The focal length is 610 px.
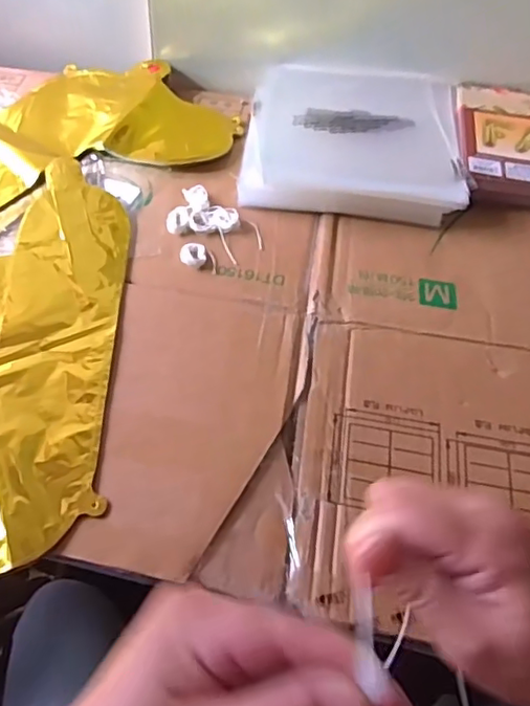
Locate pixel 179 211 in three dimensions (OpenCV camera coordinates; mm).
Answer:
(-90, -146, 619)

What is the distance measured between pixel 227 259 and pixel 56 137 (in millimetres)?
263

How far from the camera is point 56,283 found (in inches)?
21.69

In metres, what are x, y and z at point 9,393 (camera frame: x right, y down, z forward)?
(-0.212, 0.033, 0.485)

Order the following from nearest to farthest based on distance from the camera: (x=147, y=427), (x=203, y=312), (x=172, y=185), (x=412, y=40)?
(x=147, y=427), (x=203, y=312), (x=172, y=185), (x=412, y=40)

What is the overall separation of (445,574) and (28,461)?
0.321 meters

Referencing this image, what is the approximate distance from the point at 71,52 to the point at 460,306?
68.4 cm

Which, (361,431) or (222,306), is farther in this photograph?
(222,306)

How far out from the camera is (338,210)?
2.113 ft

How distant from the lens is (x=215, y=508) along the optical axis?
0.461 meters

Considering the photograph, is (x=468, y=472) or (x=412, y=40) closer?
(x=468, y=472)

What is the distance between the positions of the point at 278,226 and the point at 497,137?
0.262m

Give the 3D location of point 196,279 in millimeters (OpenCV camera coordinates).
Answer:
(-68, -71, 576)

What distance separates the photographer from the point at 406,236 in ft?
2.072

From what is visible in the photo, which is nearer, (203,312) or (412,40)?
(203,312)

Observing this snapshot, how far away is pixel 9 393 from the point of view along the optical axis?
1.592 ft

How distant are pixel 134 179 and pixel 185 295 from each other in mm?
174

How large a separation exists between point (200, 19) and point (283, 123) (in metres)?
0.160

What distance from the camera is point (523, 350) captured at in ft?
1.831

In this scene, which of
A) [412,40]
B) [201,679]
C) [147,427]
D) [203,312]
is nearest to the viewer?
[201,679]

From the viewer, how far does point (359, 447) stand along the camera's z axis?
1.641 feet

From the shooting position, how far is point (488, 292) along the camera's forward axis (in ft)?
1.981

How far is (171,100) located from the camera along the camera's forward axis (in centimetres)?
70.9
